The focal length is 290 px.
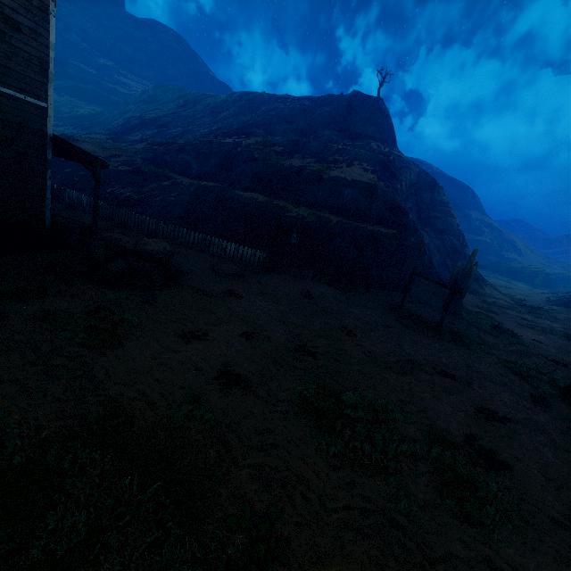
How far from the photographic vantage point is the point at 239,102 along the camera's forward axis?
4891cm

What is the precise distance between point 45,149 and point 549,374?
20660 mm

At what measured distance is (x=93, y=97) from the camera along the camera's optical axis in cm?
7994

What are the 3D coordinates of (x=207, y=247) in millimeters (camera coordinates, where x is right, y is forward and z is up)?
(-4422, 16172, 2148)

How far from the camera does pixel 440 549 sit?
3881 millimetres

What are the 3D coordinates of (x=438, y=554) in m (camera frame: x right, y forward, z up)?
(2.04, 3.81, -3.59)

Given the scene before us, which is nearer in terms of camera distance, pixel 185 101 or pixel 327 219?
pixel 327 219

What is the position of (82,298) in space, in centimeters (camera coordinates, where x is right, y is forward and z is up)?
(-566, 796, -36)

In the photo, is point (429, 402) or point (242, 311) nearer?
point (429, 402)

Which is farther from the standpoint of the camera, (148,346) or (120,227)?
(120,227)

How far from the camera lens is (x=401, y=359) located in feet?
31.1

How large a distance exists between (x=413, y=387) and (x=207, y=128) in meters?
41.1

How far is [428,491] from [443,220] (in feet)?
126

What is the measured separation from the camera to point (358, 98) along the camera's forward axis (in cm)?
4019

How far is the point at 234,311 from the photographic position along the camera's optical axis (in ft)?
31.9

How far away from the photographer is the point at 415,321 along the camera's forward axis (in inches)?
552

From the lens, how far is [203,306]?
9.53m

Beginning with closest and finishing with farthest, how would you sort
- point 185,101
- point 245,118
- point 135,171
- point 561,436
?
point 561,436, point 135,171, point 245,118, point 185,101

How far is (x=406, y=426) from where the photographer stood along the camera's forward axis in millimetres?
6199

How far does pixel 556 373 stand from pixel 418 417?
9806mm

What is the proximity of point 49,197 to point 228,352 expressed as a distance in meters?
9.20

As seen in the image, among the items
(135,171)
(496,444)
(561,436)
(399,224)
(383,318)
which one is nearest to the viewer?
(496,444)

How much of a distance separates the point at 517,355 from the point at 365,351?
872cm
